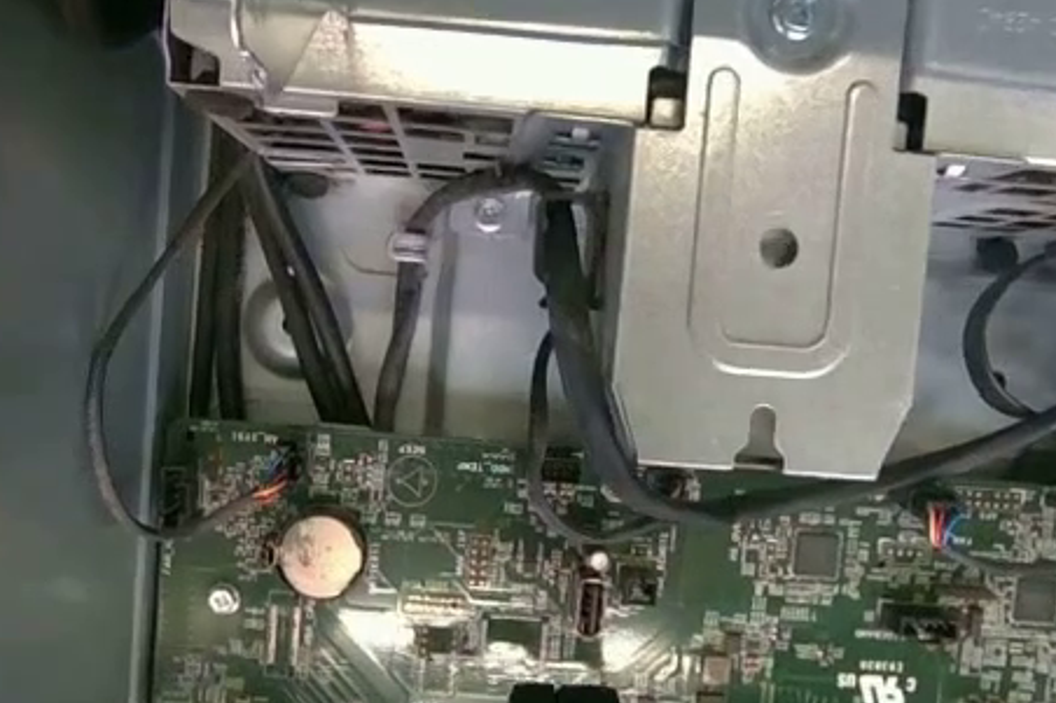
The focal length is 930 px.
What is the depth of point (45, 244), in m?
0.163
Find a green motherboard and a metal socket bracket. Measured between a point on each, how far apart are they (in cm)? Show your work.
Green motherboard: at (816, 650), depth ≈ 23.7 cm
Metal socket bracket: at (769, 251), depth ≈ 14.8 cm
Difference across the image ≈ 9.9 cm
Depth difference = 23.7 - 14.8 = 8.9 cm
Distance = √(difference across the image² + depth difference²) = √(9.9² + 8.9²) = 13.3 cm
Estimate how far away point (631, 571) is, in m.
0.232
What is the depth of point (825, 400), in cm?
14.8
